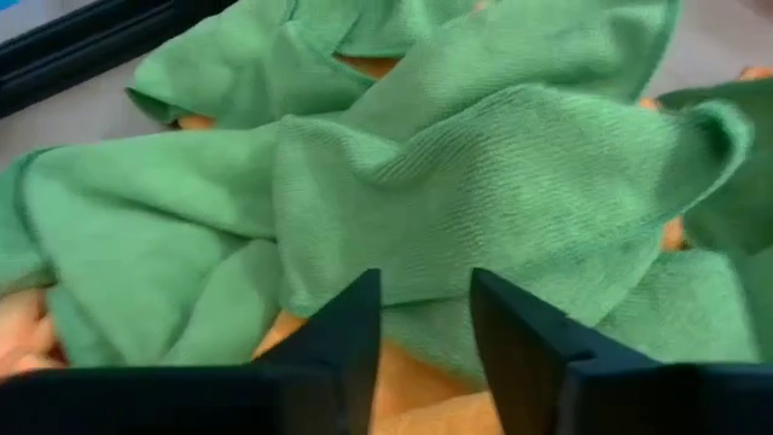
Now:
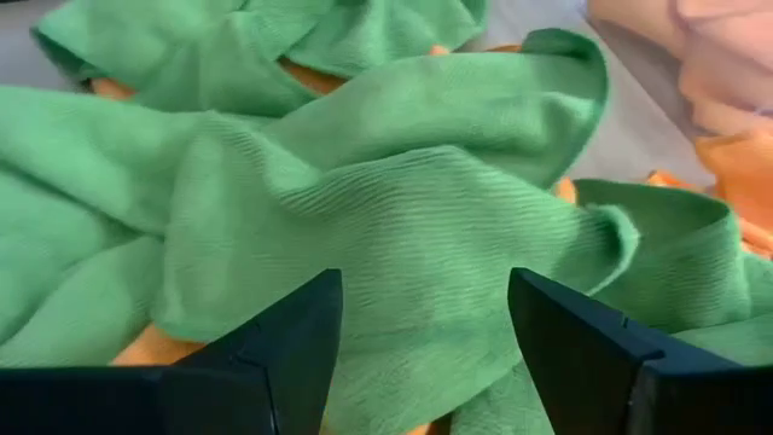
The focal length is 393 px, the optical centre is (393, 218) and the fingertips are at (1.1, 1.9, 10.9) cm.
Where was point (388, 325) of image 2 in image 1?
[504, 262]
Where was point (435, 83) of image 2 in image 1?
[490, 34]
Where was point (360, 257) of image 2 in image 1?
[461, 206]
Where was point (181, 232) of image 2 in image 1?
[289, 226]
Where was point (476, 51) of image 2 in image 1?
out of view
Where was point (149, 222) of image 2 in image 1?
[255, 228]
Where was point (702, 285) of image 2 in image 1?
out of view
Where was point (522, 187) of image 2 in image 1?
[608, 105]
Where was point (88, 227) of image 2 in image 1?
[209, 242]
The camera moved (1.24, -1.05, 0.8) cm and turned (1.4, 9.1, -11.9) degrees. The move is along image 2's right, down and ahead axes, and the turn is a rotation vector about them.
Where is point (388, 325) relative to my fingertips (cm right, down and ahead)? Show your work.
Same point in image 1: (504, 262)
Lens distortion: small
With the camera's turn undone = (504, 262) rotated by (-1.4, -9.1, 11.9) degrees = (428, 285)
Parallax in x = 428 - 388 = 40 px
Pixels from centre = 428 - 393 = 35 px
Depth = (focal length × move right - pixels from centre × move ahead) / parallax = (393 × 1.24 - 35 × 0.8) / 40 = (487.32 - 28) / 40 = 459.32 / 40 = 11.5 cm
Right of the camera = (x - centre x) × depth / focal length = (388 - 393) × 11.5 / 393 = -0.1 cm
Down from the camera = (y - centre y) × depth / focal length = (325 - 218) × 11.5 / 393 = 3.1 cm
Offset = (right, down, depth) - fingertips = (-0.1, 3.1, 11.5) - (1.1, 1.9, 10.9) = (-1.2, 1.2, 0.6) cm
Is that point where the fingertips would close? maybe
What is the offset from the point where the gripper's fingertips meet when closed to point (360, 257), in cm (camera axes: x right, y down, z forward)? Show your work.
Same point in image 1: (461, 206)
Lens distortion: small
With the camera's turn undone = (461, 206) rotated by (-1.4, -9.1, 11.9) degrees = (398, 223)
Parallax in x = 398 - 360 = 38 px
Pixels from centre = 398 - 393 = 5 px
Depth = (focal length × move right - pixels from centre × move ahead) / parallax = (393 × 1.24 - 5 × 0.8) / 38 = (487.32 - 4) / 38 = 483.32 / 38 = 12.7 cm
Right of the camera = (x - centre x) × depth / focal length = (360 - 393) × 12.7 / 393 = -1.1 cm
Down from the camera = (y - centre y) × depth / focal length = (257 - 218) × 12.7 / 393 = 1.3 cm
Offset = (right, down, depth) - fingertips = (-1.1, 1.3, 12.7) - (1.1, 1.9, 10.9) = (-2.2, -0.6, 1.8) cm
Is that point where the fingertips would close? no
